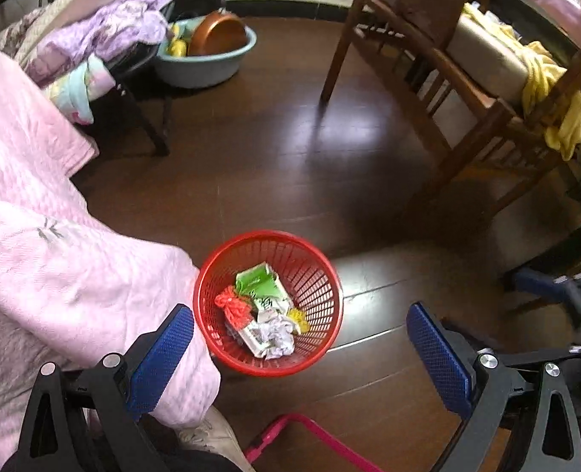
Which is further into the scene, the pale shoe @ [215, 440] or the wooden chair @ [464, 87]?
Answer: It's the pale shoe.
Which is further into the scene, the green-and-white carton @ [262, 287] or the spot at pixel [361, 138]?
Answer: It's the spot at pixel [361, 138].
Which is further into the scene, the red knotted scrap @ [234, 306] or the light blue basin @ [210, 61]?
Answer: It's the light blue basin.
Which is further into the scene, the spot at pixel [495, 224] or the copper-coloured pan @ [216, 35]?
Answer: It's the spot at pixel [495, 224].
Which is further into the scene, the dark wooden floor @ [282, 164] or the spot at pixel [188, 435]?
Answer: It's the dark wooden floor @ [282, 164].
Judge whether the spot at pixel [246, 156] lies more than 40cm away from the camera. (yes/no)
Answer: yes
